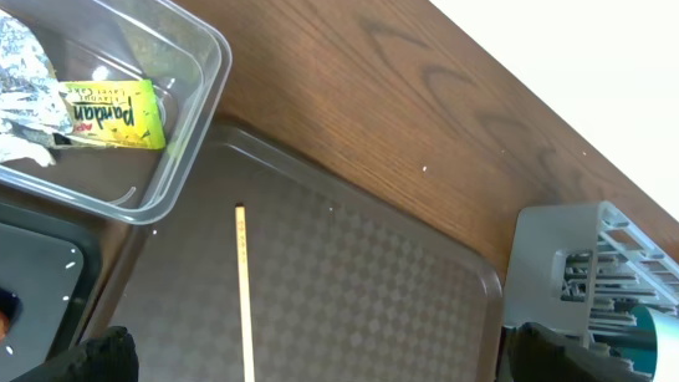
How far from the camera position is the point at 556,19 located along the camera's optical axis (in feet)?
1.667

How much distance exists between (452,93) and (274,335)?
14.30 inches

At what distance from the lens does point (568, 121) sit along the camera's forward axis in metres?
0.663

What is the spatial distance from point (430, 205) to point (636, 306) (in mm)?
315

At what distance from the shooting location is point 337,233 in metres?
0.391

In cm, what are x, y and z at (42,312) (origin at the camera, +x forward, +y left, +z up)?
(25.1, 19.5, -8.0)

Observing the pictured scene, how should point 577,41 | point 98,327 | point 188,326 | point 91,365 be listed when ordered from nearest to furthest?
point 91,365
point 98,327
point 188,326
point 577,41

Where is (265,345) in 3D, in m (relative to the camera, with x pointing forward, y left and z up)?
(0.333, 0.063, -0.130)

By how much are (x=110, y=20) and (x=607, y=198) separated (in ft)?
2.487

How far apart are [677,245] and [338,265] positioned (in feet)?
2.645

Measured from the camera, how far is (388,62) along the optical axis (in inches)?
18.44

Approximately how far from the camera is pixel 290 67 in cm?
39.4

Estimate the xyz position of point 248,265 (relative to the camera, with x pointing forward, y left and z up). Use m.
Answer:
(0.336, 0.078, -0.063)

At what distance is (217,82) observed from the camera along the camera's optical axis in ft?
0.823

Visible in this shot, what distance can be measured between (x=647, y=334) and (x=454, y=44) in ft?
1.411

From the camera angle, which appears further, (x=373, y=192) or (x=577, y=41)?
(x=577, y=41)

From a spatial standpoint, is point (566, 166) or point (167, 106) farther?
point (566, 166)

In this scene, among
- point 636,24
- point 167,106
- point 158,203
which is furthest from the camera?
point 636,24

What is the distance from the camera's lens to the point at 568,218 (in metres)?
0.498

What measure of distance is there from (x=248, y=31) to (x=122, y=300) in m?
0.256

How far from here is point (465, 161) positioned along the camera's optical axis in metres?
0.514

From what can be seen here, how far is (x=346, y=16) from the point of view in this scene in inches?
17.49
